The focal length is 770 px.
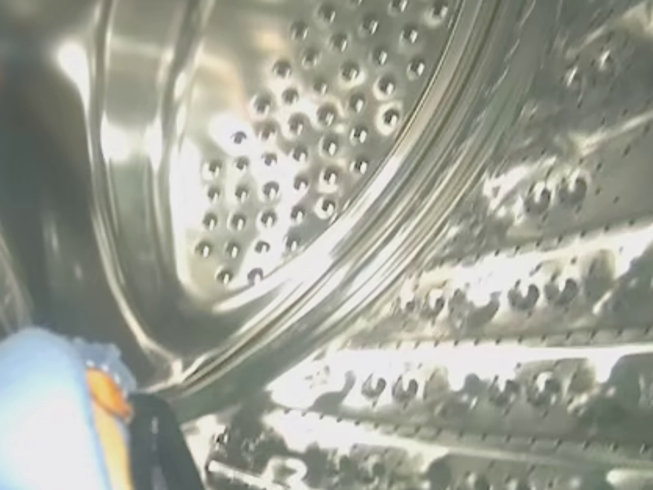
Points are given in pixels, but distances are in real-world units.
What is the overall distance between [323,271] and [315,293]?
0.012 m

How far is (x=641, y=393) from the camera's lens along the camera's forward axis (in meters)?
0.295

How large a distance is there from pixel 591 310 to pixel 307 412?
0.453 ft

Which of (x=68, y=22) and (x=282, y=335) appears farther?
(x=282, y=335)

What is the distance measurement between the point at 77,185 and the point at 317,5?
5.32 inches

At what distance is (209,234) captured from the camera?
0.398 meters

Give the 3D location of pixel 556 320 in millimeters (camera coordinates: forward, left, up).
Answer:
(337, -88, -31)

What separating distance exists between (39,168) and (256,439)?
0.172m

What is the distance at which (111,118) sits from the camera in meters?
0.336

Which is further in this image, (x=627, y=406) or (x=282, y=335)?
(x=282, y=335)

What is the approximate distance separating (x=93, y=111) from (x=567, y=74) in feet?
0.675

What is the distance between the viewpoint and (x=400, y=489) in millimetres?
330

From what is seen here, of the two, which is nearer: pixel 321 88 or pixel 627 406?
pixel 627 406

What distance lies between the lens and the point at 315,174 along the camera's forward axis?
409 mm

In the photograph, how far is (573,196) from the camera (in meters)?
0.354

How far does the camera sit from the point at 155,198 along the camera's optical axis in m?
0.367

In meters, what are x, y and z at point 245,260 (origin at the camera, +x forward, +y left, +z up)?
(0.412, 0.044, -0.008)

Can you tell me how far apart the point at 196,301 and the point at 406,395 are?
11.8 centimetres

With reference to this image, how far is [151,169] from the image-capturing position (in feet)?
1.173

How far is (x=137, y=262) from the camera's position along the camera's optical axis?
1.237 feet

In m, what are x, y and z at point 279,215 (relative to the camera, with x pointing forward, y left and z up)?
(0.410, 0.026, 0.015)
